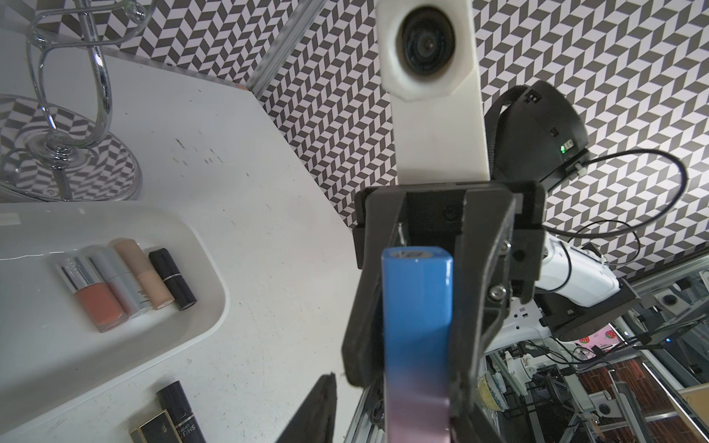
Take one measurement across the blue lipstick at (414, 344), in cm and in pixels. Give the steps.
Real size ≈ 2.1 cm
Opposite edges: (384, 344), (448, 344)
Size in the image = 448 - 384 = 64 px
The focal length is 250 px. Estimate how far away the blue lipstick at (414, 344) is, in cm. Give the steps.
Distance from the camera = focal length * real size / size in the image = 250 * 2.1 / 64 = 8.2 cm
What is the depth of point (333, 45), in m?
0.646
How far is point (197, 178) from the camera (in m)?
0.442
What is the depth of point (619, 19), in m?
0.487
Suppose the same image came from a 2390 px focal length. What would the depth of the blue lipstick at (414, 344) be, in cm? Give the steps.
Distance from the camera = focal length * real size / size in the image = 2390 * 2.1 / 64 = 78.4 cm
